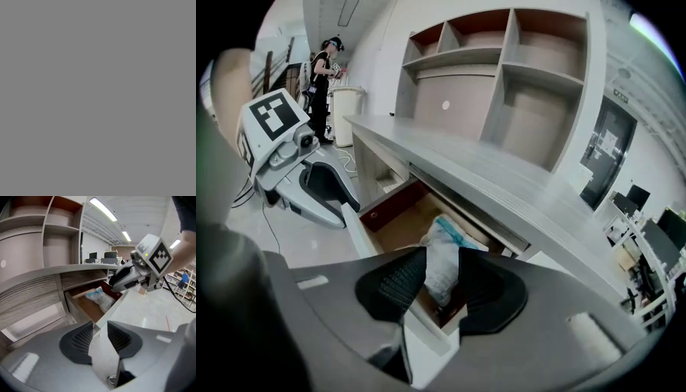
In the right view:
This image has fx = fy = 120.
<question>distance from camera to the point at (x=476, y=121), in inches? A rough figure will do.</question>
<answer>19 in.</answer>
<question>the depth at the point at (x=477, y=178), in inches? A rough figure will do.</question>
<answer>4 in.</answer>
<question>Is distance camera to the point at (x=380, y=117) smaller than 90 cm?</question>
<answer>Yes.</answer>
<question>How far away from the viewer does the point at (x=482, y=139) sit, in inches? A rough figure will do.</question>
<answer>15 in.</answer>
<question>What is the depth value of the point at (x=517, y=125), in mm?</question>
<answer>368 mm.</answer>
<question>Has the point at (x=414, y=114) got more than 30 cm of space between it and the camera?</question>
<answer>Yes.</answer>
